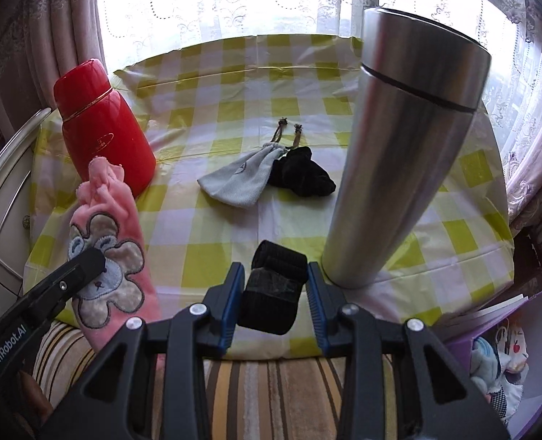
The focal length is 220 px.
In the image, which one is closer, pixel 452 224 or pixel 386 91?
pixel 386 91

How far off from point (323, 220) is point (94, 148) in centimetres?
32.3

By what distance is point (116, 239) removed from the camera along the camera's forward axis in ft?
0.406

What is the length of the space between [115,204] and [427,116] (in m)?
0.181

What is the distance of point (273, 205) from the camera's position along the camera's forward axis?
0.917 ft

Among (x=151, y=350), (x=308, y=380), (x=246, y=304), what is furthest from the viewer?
(x=308, y=380)

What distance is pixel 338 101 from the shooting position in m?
0.415

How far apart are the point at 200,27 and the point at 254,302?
671mm

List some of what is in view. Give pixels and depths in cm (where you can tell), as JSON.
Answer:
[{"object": "black crumpled cloth", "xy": [301, 173], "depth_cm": 26.8}, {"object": "striped cloth", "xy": [272, 389], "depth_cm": 13.9}, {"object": "grey drawstring pouch", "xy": [240, 180], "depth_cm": 27.8}, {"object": "tall steel flask", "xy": [405, 159], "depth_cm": 8.4}, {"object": "black rolled band", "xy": [272, 292]}, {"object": "purple bin", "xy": [538, 310]}]

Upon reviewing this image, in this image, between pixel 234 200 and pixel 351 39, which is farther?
pixel 351 39

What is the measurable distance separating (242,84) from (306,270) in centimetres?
46.0

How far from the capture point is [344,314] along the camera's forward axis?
7.5cm

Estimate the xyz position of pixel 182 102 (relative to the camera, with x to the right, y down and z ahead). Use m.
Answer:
(-0.203, -0.264, 0.424)

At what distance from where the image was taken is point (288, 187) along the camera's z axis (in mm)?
293

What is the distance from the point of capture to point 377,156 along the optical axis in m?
0.094

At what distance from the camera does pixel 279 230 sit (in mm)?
257

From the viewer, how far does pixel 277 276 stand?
0.113 m

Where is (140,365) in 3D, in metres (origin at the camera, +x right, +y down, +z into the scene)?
(-0.043, 0.048, 0.051)
